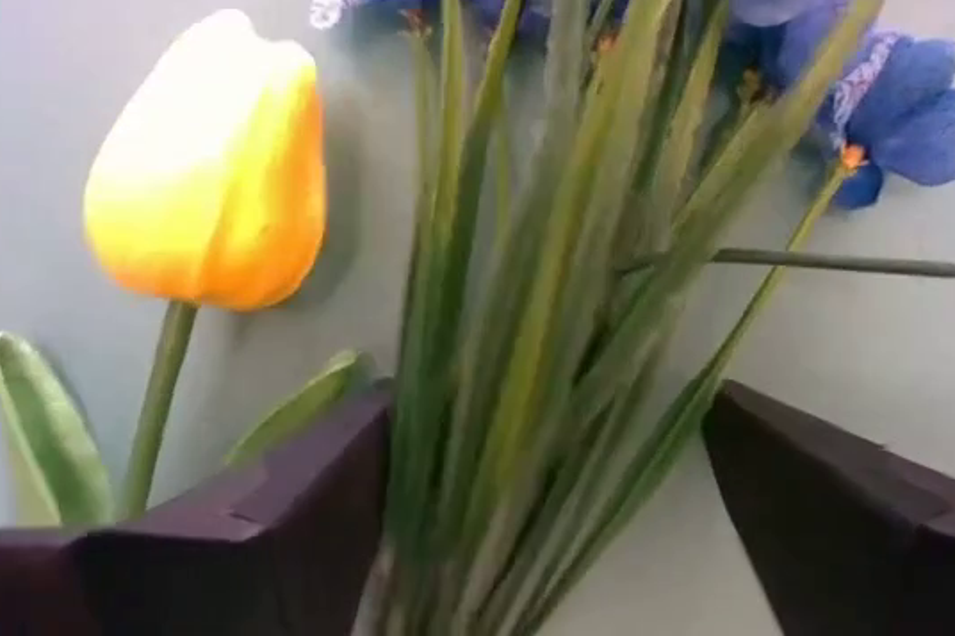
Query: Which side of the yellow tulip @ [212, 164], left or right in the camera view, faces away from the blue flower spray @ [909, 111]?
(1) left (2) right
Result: (1)
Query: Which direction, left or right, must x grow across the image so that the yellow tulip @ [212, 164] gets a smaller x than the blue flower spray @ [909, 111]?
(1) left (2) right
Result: (2)
